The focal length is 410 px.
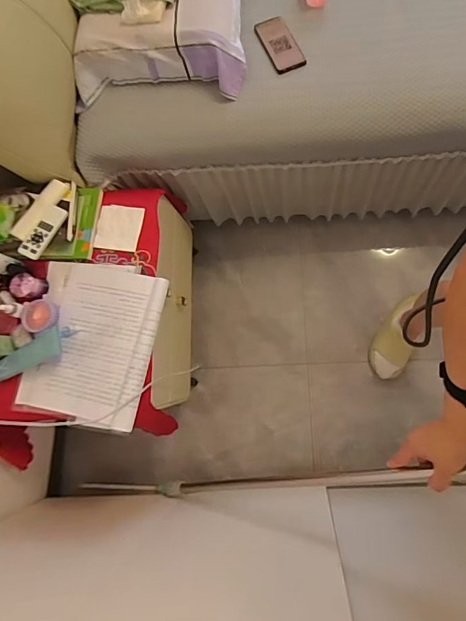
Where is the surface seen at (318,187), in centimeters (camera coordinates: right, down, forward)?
(25.6, -37.4, 115.7)

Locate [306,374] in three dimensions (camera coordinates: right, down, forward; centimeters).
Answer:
(22.9, 17.1, 129.8)

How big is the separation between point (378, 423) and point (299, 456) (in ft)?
0.809

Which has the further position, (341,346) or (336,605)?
(341,346)

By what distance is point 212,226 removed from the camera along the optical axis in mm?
1356

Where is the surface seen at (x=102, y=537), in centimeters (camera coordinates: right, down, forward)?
(-26.5, 45.3, 103.0)

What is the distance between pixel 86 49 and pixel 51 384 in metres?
0.715

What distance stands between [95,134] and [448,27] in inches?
34.81

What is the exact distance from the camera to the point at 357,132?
863mm

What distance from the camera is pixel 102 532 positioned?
1050 mm

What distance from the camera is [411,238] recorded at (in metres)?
1.304

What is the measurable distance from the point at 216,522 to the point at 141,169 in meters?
0.796

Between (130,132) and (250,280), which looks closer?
(130,132)

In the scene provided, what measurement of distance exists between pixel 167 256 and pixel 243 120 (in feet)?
1.926

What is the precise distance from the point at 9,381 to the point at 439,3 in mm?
1300

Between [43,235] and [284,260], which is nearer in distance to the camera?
[43,235]

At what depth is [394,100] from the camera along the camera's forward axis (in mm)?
829

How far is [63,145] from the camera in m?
0.917

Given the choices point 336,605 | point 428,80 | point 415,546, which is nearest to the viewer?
point 336,605

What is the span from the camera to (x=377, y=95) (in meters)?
0.835

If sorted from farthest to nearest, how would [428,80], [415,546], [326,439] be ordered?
[326,439] > [428,80] > [415,546]

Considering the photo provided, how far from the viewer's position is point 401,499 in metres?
0.859

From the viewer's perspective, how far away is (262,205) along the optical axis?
4.005 feet
